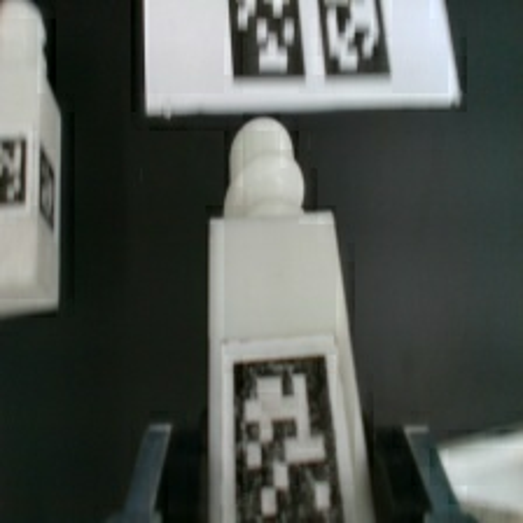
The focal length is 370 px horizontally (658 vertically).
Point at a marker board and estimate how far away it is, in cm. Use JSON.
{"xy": [293, 52], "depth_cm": 23.6}
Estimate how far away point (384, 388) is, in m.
0.213
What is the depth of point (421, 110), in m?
0.248
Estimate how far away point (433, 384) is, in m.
0.219
